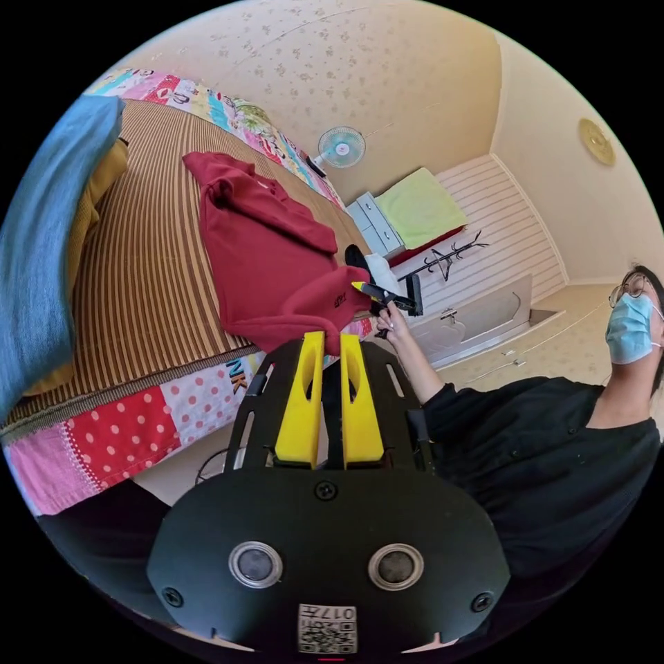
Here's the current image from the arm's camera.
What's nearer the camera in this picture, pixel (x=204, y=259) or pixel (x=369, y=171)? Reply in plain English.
Between pixel (x=204, y=259) and pixel (x=369, y=171), the one closer to the camera is pixel (x=204, y=259).

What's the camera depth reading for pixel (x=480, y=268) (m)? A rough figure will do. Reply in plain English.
Seen from the camera, pixel (x=480, y=268) lies at a depth of 2.3 m.

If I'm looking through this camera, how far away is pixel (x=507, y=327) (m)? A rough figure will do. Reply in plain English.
Along the camera's viewing axis, pixel (x=507, y=327) is 2.2 m out.

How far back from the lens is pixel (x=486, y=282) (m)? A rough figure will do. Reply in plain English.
Pixel (x=486, y=282) sits 2.3 m from the camera.

